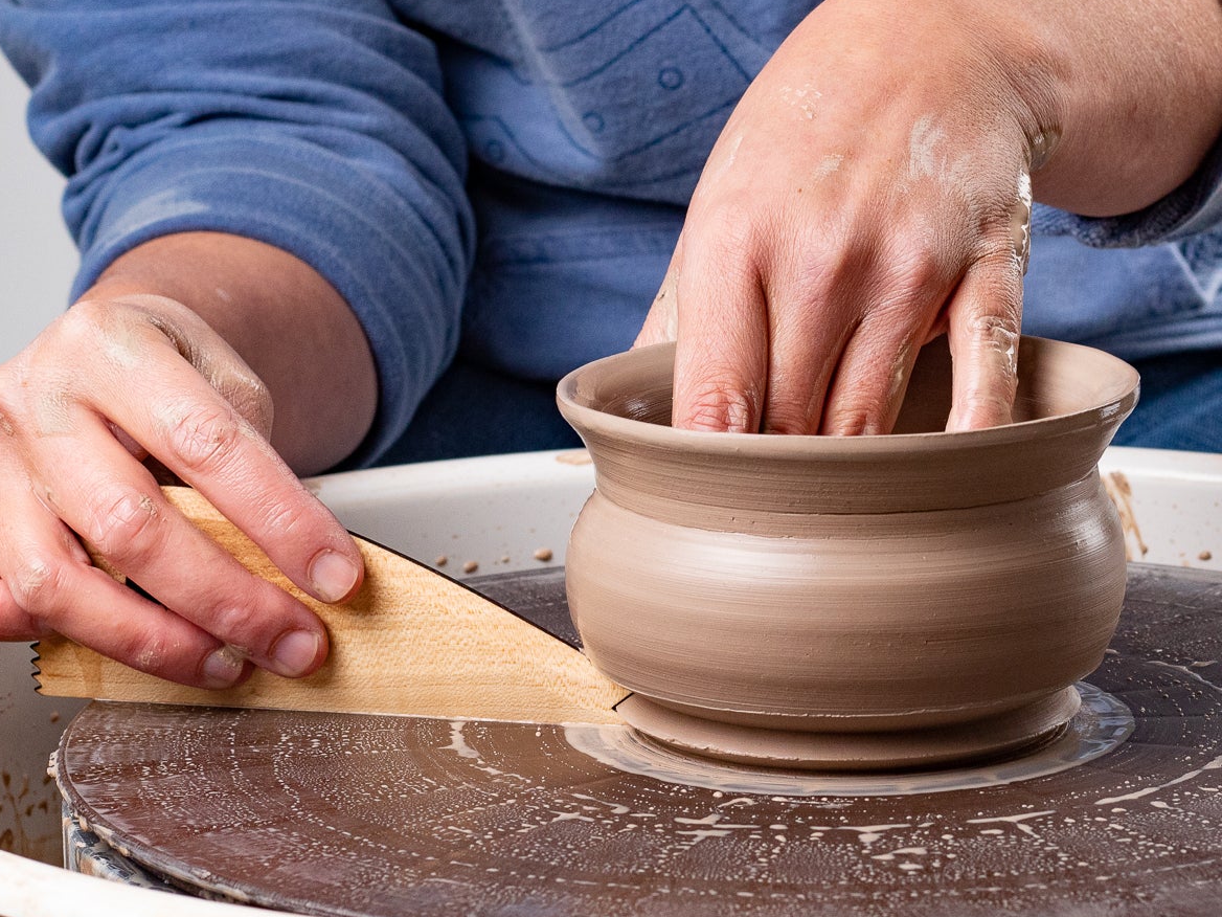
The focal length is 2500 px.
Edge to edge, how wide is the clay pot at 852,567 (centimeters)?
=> around 11.6 centimeters
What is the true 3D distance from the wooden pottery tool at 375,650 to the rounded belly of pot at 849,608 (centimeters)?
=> around 12.7 centimeters
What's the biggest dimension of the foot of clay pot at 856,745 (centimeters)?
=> around 9.4 centimeters
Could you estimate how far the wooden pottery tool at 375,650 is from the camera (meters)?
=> around 0.593 meters
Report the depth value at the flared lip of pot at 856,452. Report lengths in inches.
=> around 20.0 inches
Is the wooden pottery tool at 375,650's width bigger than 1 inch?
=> yes
